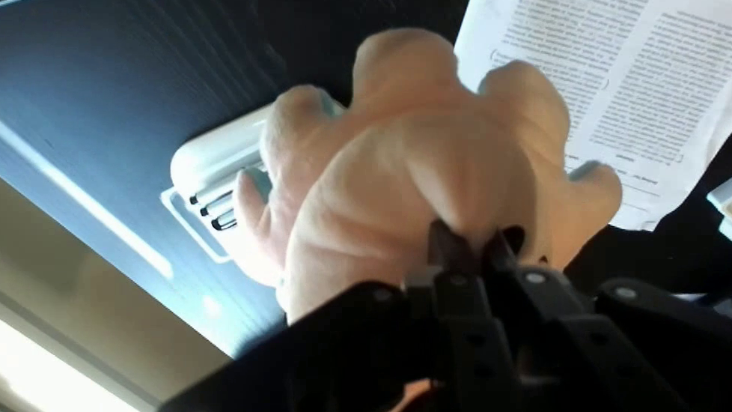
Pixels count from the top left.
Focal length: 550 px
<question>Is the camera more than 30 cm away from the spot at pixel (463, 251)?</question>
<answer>Nope</answer>
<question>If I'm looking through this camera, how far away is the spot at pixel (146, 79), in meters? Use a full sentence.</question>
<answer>Along the camera's viewing axis, the spot at pixel (146, 79) is 0.44 m out.</answer>
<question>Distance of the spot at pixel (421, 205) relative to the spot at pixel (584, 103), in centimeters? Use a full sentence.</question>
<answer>The vector from the spot at pixel (584, 103) to the spot at pixel (421, 205) has a length of 30 cm.</answer>
